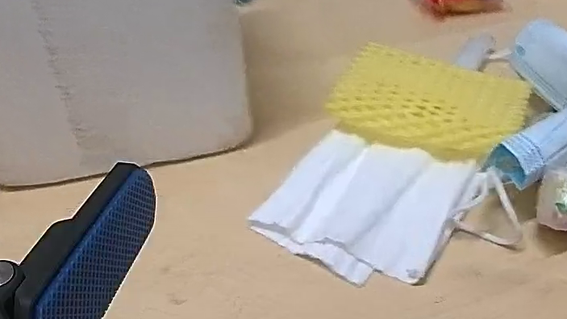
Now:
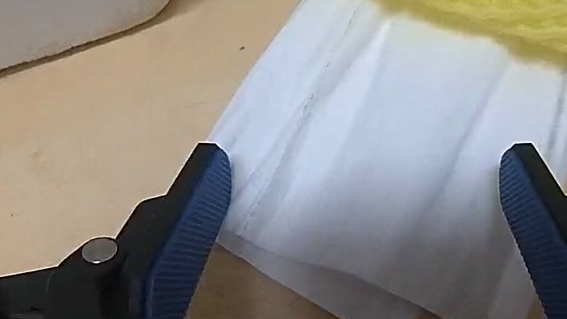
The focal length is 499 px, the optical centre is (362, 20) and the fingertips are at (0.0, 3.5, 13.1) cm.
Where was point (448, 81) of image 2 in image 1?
[395, 169]
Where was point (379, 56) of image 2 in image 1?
[361, 161]
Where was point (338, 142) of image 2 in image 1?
[335, 195]
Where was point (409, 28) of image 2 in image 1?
[378, 148]
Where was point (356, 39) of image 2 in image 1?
[350, 154]
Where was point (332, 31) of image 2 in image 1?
[336, 151]
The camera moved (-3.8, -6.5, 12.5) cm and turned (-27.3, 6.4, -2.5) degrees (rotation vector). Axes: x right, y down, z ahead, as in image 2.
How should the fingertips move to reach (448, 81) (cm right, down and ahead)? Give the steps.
In image 1: (395, 169)
Lens distortion: small
Without the rotation = (395, 169) rotated by (27.3, -6.4, 2.5) degrees = (337, -74)
Shift in y = -74 - 81 = -155 px
Pixels from centre = -74 - 20 = -94 px
Depth = (focal length * move down - pixels from centre * move ahead) / shift = (499 * (-6.5) - (-94) * 12.5) / (-155) = (-3243.5 - (-1175)) / (-155) = -2068.5 / (-155) = 13.3 cm
Right of the camera = (x - centre x) * depth / focal length = (448 - 362) * 13.3 / 499 = 2.3 cm
Down from the camera = (y - centre y) * depth / focal length = (81 - 20) * 13.3 / 499 = 1.6 cm
Offset = (right, down, depth) - fingertips = (2.3, 1.6, 13.3) - (0.0, 3.5, 13.1) = (2.3, -1.9, 0.2) cm
Is that point where the fingertips would close? maybe
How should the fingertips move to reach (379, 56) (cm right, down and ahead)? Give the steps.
In image 1: (361, 161)
Lens distortion: small
Without the rotation = (361, 161) rotated by (27.3, -6.4, 2.5) degrees = (304, -83)
Shift in y = -83 - 56 = -139 px
Pixels from centre = -83 - 20 = -103 px
Depth = (focal length * move down - pixels from centre * move ahead) / shift = (499 * (-6.5) - (-103) * 12.5) / (-139) = (-3243.5 - (-1287.5)) / (-139) = -1956 / (-139) = 14.1 cm
Right of the camera = (x - centre x) * depth / focal length = (379 - 362) * 14.1 / 499 = 0.5 cm
Down from the camera = (y - centre y) * depth / focal length = (56 - 20) * 14.1 / 499 = 1.0 cm
Offset = (right, down, depth) - fingertips = (0.5, 1.0, 14.1) - (0.0, 3.5, 13.1) = (0.5, -2.5, 1.0) cm
Is that point where the fingertips would close? no
